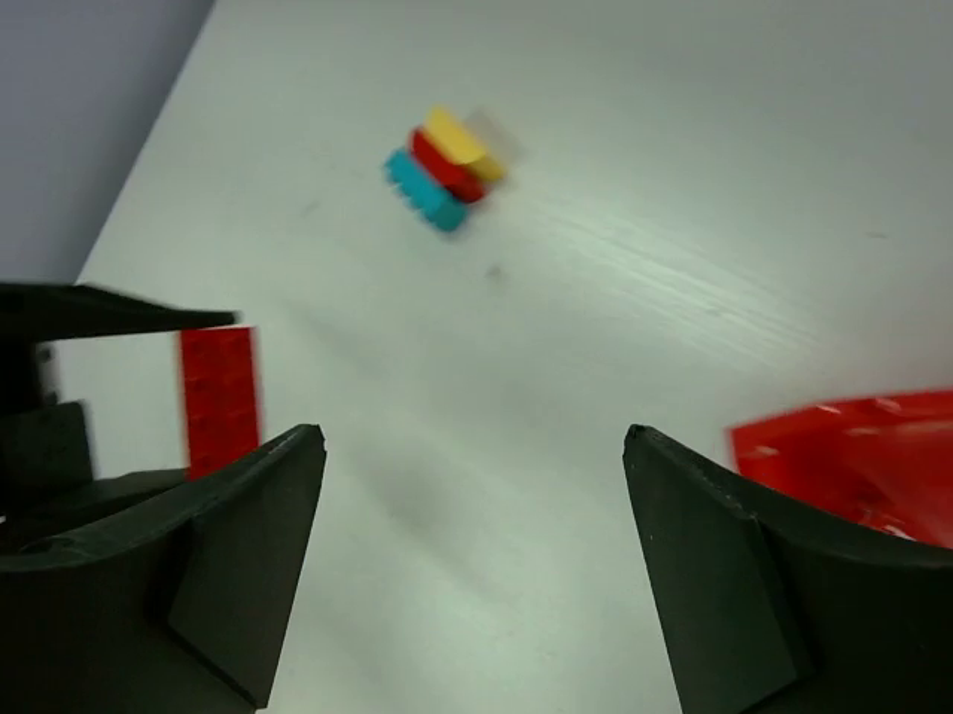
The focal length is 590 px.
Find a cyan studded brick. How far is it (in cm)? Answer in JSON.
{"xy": [428, 197], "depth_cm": 39.6}
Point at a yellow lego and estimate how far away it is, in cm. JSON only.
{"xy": [448, 134], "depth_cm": 39.8}
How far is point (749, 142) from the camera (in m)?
0.333
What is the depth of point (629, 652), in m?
0.313
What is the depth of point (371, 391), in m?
0.427
